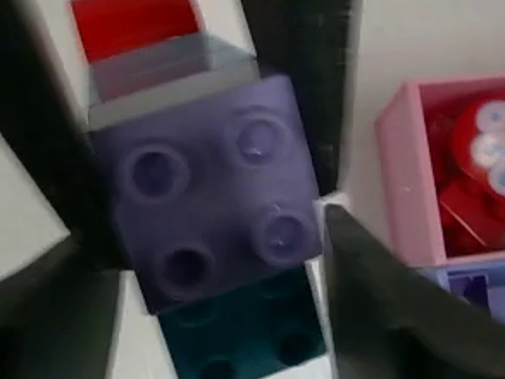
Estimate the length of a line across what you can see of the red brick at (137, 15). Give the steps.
Real span ≈ 3.2 cm
Endpoints: (77, 32), (194, 0)
Span in pixels = sqrt((194 - 77)^2 + (32 - 0)^2) = 121 px
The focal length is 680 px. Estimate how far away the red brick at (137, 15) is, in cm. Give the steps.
Distance = focal length * real span / span in pixels = 680 * 3.2 / 121 = 18.0 cm
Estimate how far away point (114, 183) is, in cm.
10.1
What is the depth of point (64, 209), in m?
0.10
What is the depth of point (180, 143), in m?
0.10
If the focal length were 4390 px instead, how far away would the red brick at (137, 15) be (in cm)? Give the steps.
Distance = focal length * real span / span in pixels = 4390 * 3.2 / 121 = 116.1 cm
